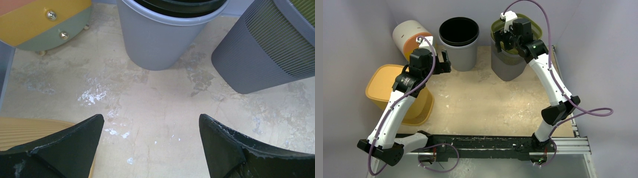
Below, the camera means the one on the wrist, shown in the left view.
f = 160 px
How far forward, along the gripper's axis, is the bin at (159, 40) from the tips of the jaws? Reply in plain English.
Looking down the gripper's axis, the fingertips are behind the bin at (159, 40) by 8.8 inches.
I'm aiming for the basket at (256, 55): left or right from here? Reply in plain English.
To grasp the basket at (256, 55), the jaws have to slide right.
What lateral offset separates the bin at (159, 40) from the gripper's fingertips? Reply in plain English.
To be in line with the bin at (159, 40), the fingertips should slide 0.3 inches to the right.
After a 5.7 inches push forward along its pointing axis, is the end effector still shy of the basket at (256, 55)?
yes
